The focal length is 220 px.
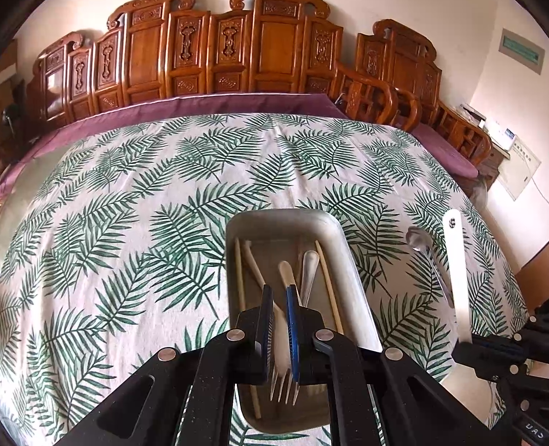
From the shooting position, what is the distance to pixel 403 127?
729 mm

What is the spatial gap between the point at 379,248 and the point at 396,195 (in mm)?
151

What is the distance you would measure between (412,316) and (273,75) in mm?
1190

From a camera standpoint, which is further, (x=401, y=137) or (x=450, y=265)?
(x=401, y=137)

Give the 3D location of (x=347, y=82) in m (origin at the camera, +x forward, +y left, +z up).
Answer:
(0.911, -0.356, 0.710)

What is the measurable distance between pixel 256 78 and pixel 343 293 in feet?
3.748

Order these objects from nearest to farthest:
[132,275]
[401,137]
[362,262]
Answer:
[132,275], [362,262], [401,137]

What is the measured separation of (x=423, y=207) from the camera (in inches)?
14.45

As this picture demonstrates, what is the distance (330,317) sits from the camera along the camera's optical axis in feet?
0.715

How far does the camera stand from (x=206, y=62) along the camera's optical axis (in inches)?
34.77

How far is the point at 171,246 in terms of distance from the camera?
0.849 feet

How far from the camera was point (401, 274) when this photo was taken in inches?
10.39

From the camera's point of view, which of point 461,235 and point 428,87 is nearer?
point 461,235

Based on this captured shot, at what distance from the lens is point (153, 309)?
0.666 feet

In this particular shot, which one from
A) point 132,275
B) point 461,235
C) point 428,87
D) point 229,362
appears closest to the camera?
point 229,362

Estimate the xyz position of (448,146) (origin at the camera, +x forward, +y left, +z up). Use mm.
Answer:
(943, -991, 461)

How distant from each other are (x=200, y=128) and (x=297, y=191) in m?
0.296

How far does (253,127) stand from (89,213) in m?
0.389

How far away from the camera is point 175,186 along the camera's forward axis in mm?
330

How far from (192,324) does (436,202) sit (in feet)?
1.621

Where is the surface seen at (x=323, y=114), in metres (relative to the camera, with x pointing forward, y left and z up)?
(0.877, -0.210, 0.475)

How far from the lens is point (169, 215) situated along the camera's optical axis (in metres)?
0.290

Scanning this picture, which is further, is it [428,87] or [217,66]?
[428,87]
